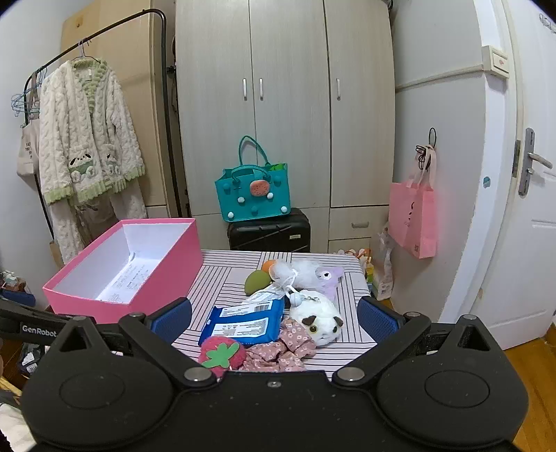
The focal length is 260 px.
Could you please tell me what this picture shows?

It shows a room seen from behind a black gripper, with soft toys and other items gathered on a surface, and cabinets, hanging clothes and a door around them.

How far does the camera sit from point (137,39)?

91.5 cm

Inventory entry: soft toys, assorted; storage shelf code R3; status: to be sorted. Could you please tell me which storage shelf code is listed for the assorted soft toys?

The listed storage shelf code is R3.

Could you figure out which of point (254,129) and point (478,271) is farther away?

point (254,129)

distance from camera to point (120,164)?

106.0 cm

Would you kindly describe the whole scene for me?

A pile of soft toys and a blue and white item sit on a striped surface, with an open pink box to the left and a teal bag on a black case behind them. Tall pale cabinets stand at the back, a knitted cardigan hangs on a rack at the left, and a pink bag hangs on the wall near a white door at the right. Black gripper fingers reach in from the bottom of the view.

What's the depth of the strawberry plush near (222,355) in this frame?

31.3 cm

